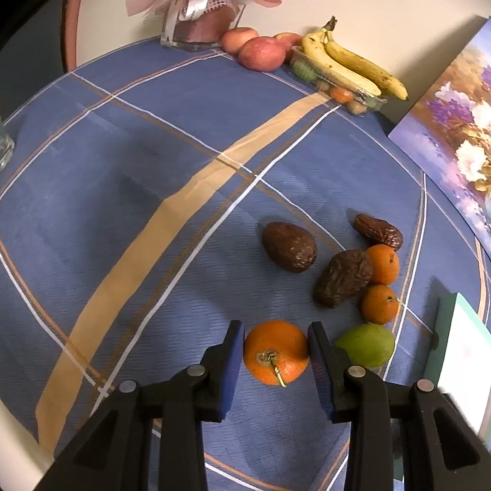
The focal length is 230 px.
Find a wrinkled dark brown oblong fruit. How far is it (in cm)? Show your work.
Location: (341, 280)
Edge pixels: (325, 265), (362, 292)
Apparent size = √((362 − 325)² + (292 − 265)²) = 46 px
Real size ≈ 3.8 cm
Depth = focal length × real size / apparent size = 230 × 3.8 / 46 = 19.0 cm
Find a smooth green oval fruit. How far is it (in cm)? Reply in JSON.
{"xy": [368, 346], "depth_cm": 15.6}
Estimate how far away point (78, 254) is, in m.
0.13
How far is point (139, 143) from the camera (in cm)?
17.7
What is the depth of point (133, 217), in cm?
15.6
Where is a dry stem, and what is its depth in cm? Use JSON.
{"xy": [277, 370], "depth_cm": 10.3}
